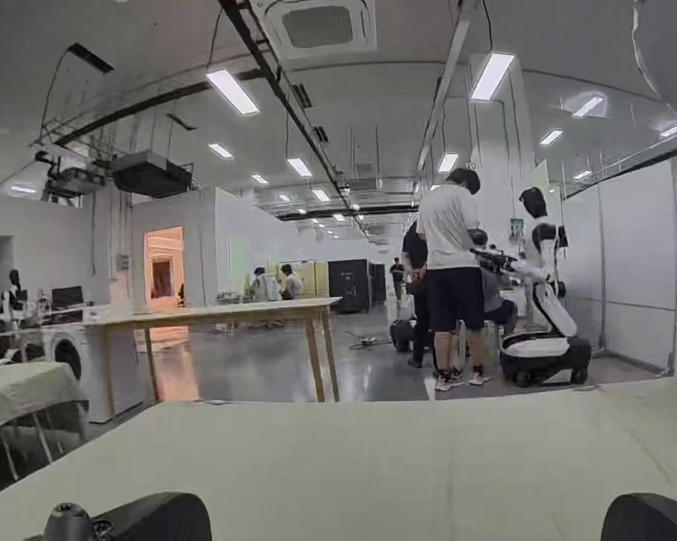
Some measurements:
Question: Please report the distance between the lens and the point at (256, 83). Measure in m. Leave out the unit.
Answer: 6.03

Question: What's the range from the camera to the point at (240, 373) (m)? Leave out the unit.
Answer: 3.78

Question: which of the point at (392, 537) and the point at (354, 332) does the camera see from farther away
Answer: point at (354, 332)

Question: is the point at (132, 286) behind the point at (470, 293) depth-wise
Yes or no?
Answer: Yes

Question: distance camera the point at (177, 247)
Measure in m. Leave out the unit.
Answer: 7.50

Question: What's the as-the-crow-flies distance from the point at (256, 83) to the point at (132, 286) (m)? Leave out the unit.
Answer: 5.07

